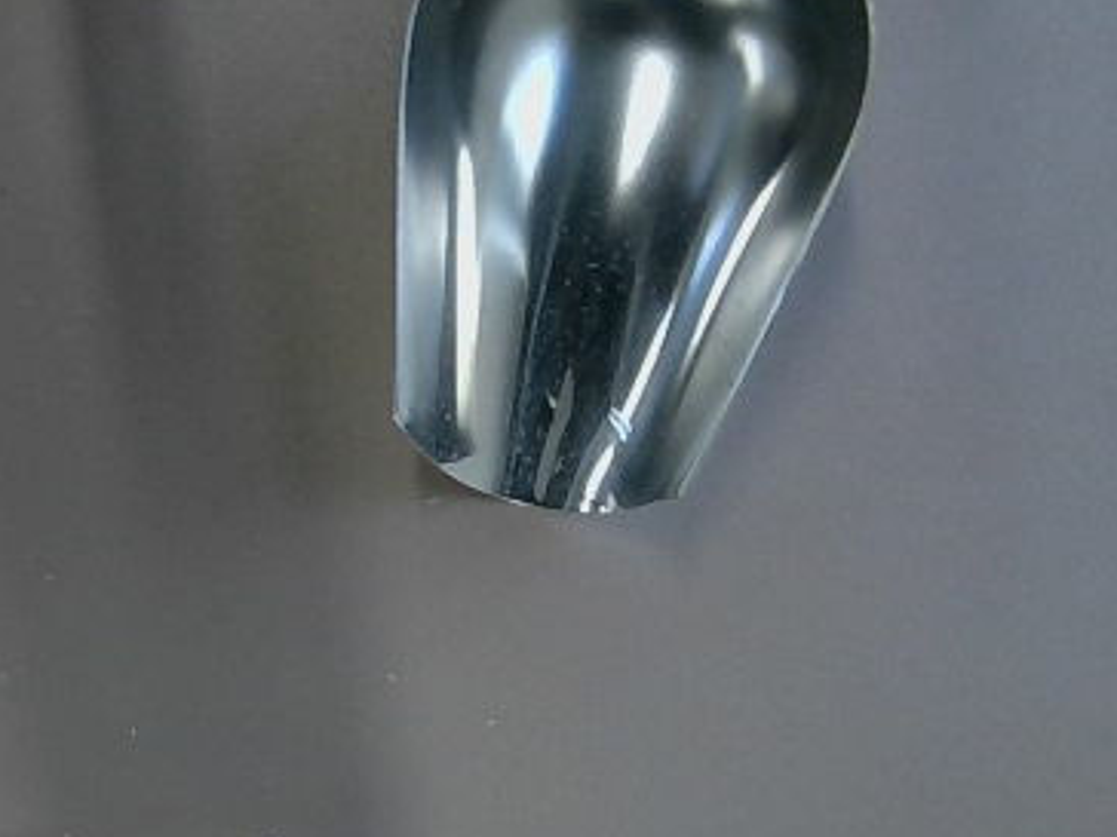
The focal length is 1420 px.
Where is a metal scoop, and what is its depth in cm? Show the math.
Position in the image: (639, 26)
Edges: (403, 94), (811, 230)
Apparent size = √((811 - 403)² + (230 - 94)²) = 430 px
Physical size ≈ 9.2 cm
Distance = focal length · physical size / apparent size = 1420 · 9.2 / 430 = 30.4 cm
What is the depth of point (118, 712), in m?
0.357
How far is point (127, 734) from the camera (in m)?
0.357
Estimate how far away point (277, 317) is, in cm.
34.7
